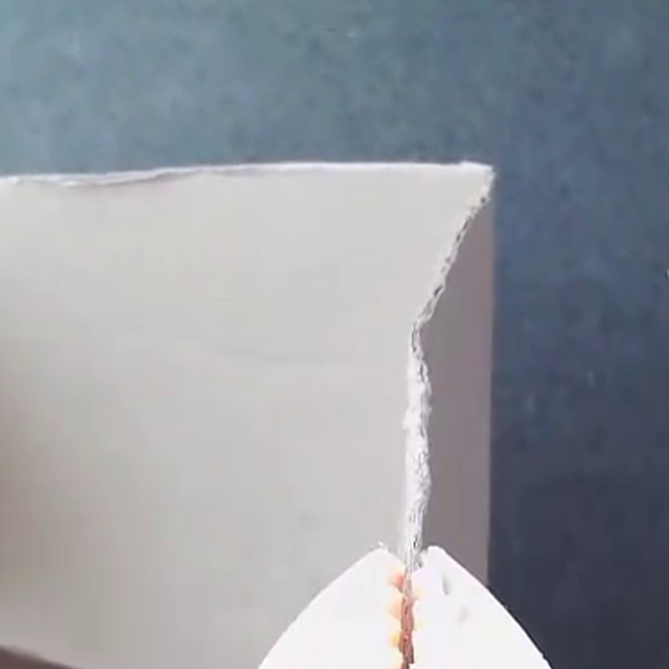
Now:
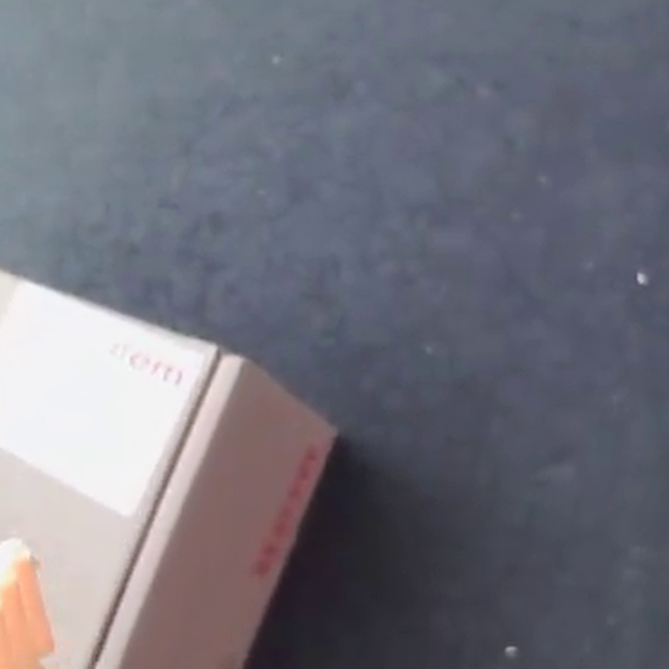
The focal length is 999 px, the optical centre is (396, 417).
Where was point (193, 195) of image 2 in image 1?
[549, 439]
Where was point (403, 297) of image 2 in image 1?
out of view
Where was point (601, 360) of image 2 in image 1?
out of view
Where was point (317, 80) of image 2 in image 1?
out of view
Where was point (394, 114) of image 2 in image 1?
out of view
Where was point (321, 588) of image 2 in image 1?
out of view
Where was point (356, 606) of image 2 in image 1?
out of view
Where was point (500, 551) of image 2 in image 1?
out of view
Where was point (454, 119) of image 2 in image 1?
out of view
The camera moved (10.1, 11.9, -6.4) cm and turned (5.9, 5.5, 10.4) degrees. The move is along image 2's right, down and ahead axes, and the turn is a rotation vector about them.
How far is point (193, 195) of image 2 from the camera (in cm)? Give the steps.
Same point in image 1: (549, 439)
Lens distortion: too large to triangulate
Estimated depth ≈ 37.3 cm
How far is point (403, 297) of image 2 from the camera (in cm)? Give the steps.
Same point in image 1: out of view, so can't triangulate
Estimated depth ≈ 34.1 cm
